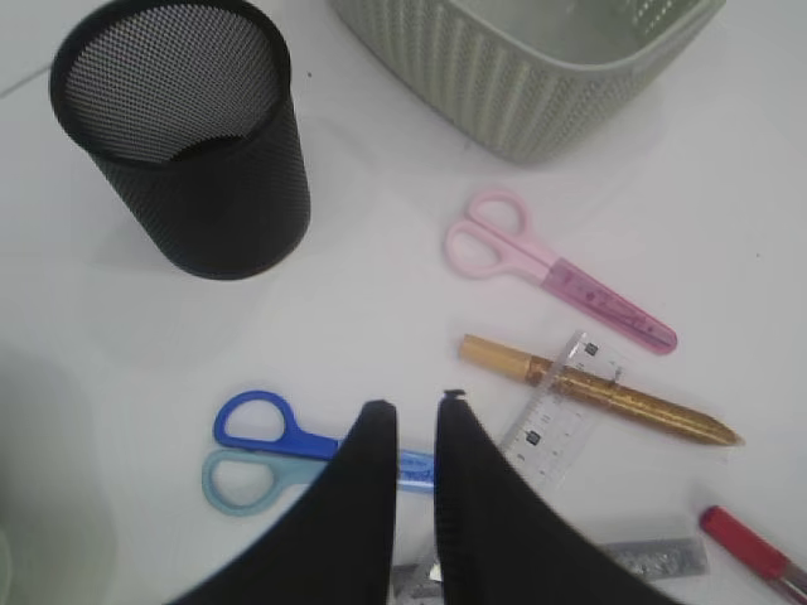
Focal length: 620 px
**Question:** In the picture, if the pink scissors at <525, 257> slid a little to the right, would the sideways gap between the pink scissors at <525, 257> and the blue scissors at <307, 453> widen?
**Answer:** Yes.

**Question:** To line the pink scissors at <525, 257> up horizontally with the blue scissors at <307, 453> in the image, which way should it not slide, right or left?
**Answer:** Right.

